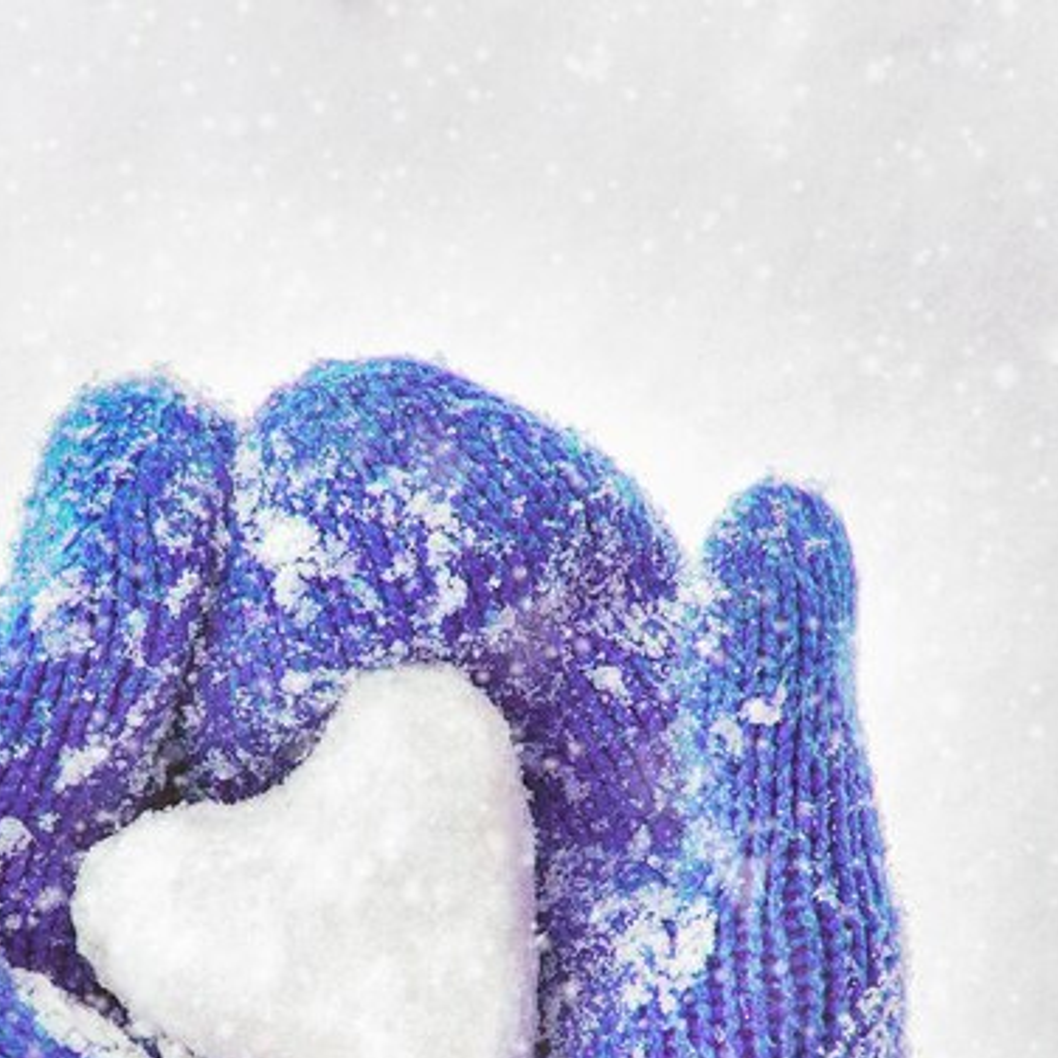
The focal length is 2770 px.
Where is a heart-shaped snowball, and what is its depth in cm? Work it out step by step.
Pixel: (344, 921)
Endpoints: (85, 859), (536, 972)
Size in pixels = √((536 − 85)² + (972 − 859)²) = 465 px
Real size ≈ 8.8 cm
Distance from the camera = focal length × real size ÷ size in pixels = 2770 × 8.8 ÷ 465 = 52.4 cm
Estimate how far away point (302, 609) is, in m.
0.53
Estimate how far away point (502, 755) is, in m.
0.53
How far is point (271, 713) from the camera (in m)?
0.54
